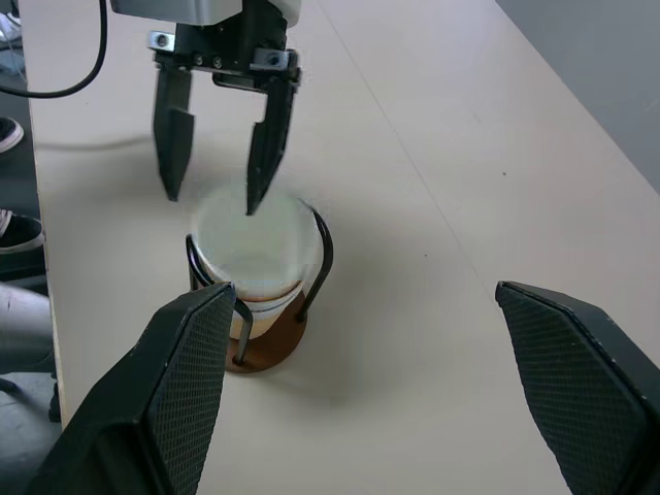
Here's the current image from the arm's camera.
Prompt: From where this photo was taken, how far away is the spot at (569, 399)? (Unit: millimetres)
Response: 74

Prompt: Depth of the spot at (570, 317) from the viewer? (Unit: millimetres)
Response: 76

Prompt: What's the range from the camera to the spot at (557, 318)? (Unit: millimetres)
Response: 78

